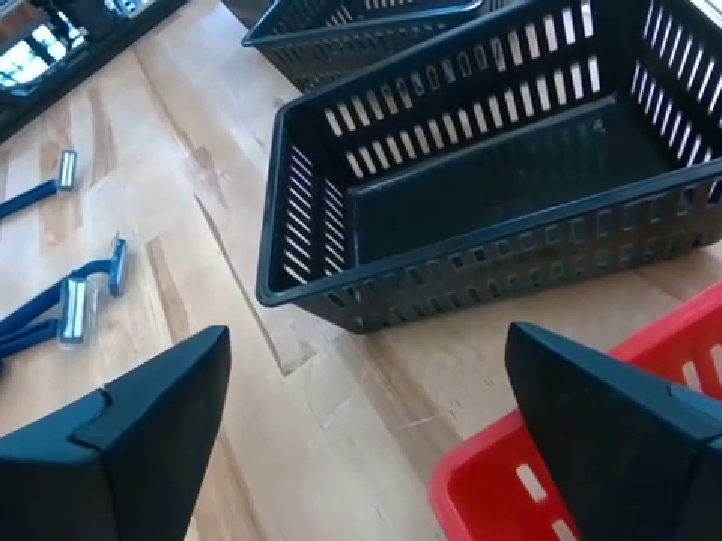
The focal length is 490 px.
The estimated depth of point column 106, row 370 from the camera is 25.4 cm.
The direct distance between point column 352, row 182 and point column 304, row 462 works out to 13.3 cm.
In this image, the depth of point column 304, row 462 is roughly 18.0 cm.
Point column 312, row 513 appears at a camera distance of 16.8 cm.
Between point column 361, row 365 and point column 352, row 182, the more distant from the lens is point column 352, row 182.
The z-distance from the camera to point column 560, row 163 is 20.9 cm.
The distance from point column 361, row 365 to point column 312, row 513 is 5.6 cm.
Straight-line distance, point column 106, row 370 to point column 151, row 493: 21.5 cm.
